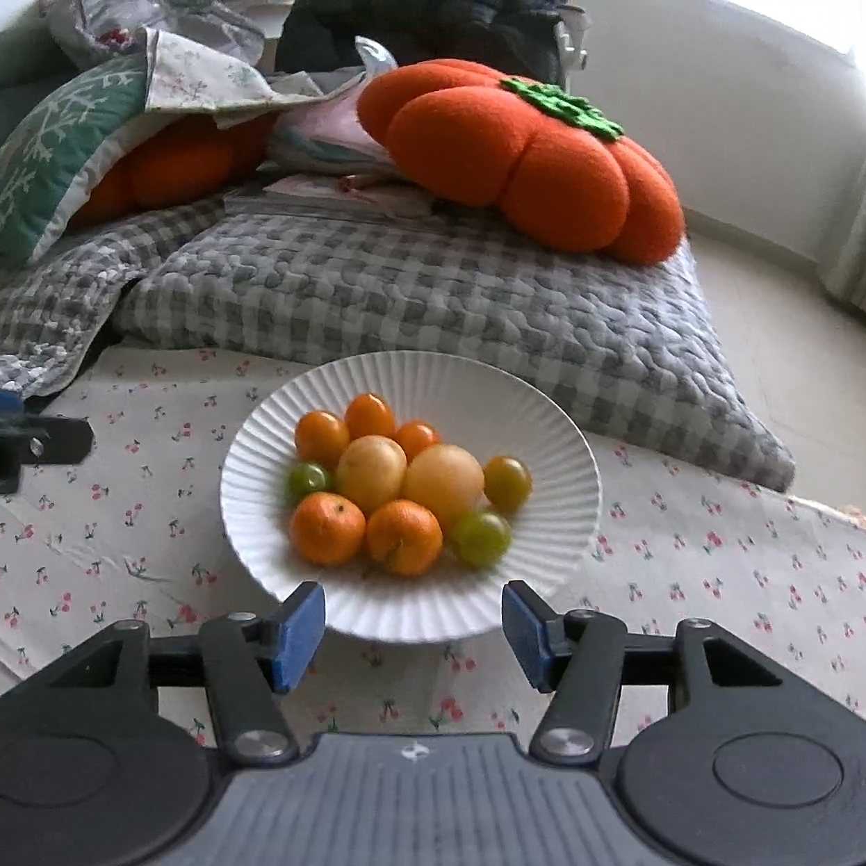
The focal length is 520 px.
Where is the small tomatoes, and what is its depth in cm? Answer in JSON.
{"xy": [481, 537], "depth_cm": 25.5}
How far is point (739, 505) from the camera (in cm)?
32.8
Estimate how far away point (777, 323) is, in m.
1.364
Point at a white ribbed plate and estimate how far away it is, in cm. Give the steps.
Position in the image: (557, 445)
Opposite edges: (218, 498), (602, 498)
Apparent span = 602 − 218 = 384 px
Physical span ≈ 20.9 cm
Distance from the camera = focal length × physical span / apparent span = 520 × 20.9 / 384 = 28.3 cm
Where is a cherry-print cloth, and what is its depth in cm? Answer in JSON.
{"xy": [730, 556], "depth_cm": 30.5}
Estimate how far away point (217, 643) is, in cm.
8.3
